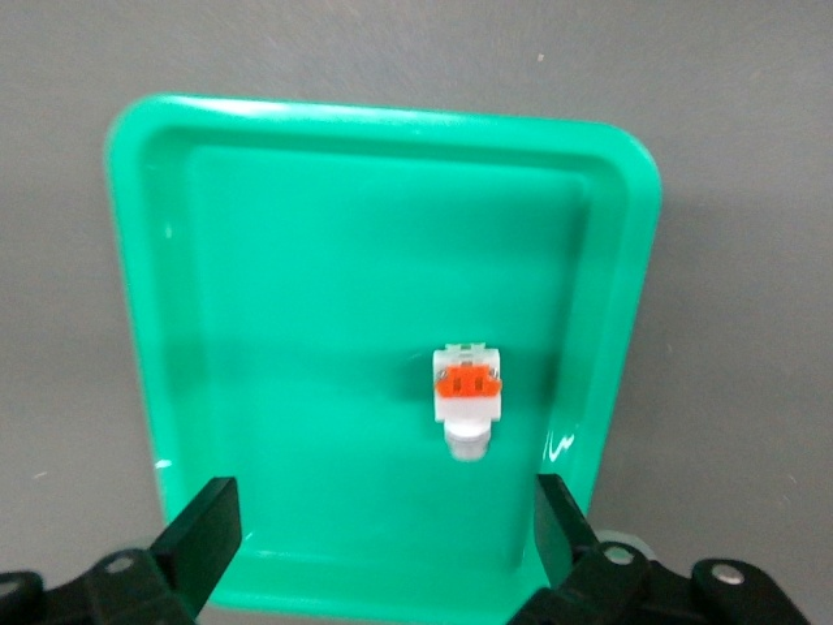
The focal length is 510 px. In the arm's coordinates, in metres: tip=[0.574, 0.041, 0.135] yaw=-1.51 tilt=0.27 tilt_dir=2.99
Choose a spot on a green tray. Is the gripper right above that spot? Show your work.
Green tray: at (310, 246)
Where the gripper would land: (416, 342)
Error right in the image ≈ -0.058 m
Error up in the image ≈ 0.058 m
Image right, in the arm's axes = (cos(yaw), sin(yaw)) = (cos(-1.51), sin(-1.51)) = (0.061, -0.998)
Image up, in the arm's axes = (-sin(yaw), cos(yaw)) = (0.998, 0.061)
Move = error right · image right + error up · image up = -0.058 · (0.061, -0.998) + 0.058 · (0.998, 0.061) = (0.054, 0.061) m
Target = tip + move = (0.574, 0.041) + (0.054, 0.061) = (0.628, 0.102) m
Distance to move = √(0.054² + 0.061²) = 0.081 m
Lined up (within 0.02 m)? 0.081 ≥ 0.02, so no
